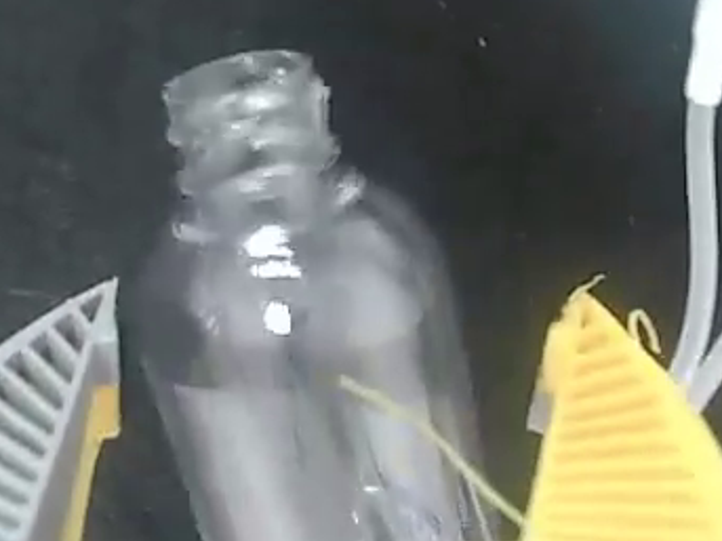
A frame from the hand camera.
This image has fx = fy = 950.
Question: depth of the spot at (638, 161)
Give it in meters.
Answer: 0.15

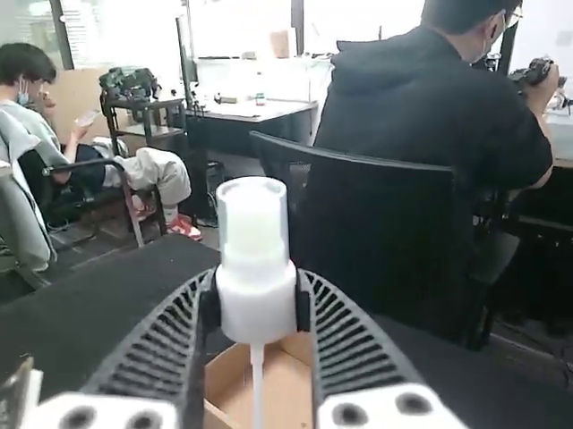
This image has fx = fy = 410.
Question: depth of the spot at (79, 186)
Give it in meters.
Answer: 1.89

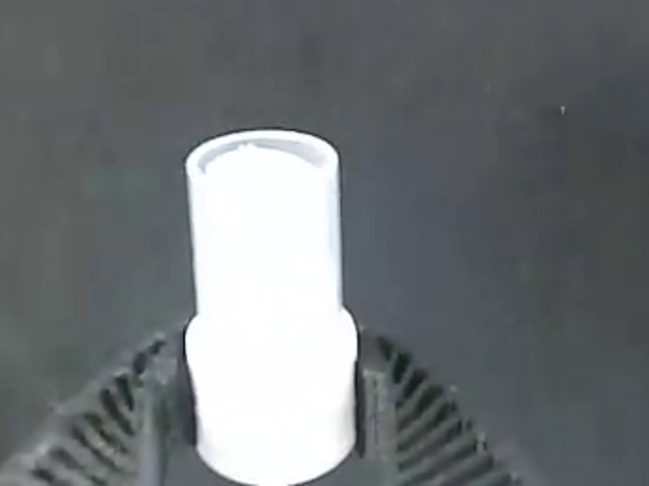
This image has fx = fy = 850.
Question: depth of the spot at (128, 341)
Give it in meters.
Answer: 0.24

